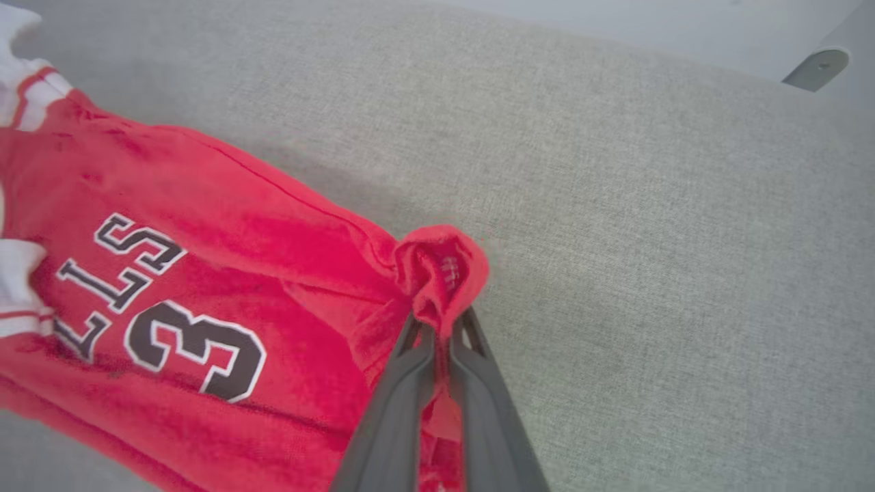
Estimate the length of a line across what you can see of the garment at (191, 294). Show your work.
Actual size ≈ 17.3 cm
Edges: (124, 462), (248, 155)
Apparent size = sqrt((248 - 124)^2 + (462 - 155)^2) = 331 px
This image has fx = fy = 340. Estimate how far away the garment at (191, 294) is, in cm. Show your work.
Depth = focal length * actual size / apparent size = 340 * 17.3 / 331 = 17.8 cm
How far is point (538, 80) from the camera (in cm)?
23.4
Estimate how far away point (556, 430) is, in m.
0.166
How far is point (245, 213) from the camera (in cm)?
18.5
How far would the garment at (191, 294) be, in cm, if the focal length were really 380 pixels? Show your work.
Depth = focal length * actual size / apparent size = 380 * 17.3 / 331 = 19.9 cm
